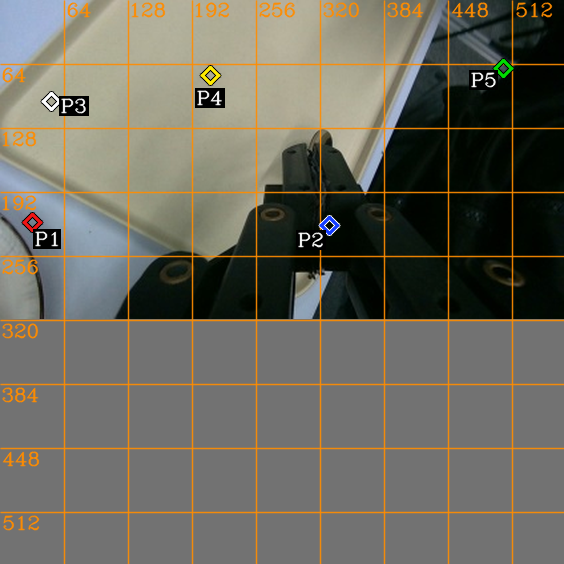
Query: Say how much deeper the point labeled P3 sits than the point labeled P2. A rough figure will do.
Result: About 5 inches
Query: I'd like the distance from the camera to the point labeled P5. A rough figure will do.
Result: About 47 inches
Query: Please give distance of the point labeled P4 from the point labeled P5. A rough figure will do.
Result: About 55 inches
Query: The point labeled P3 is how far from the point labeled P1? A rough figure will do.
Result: About 4 inches
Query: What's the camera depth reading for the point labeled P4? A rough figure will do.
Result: About 10 inches
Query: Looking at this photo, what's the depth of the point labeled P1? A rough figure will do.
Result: About 8 inches
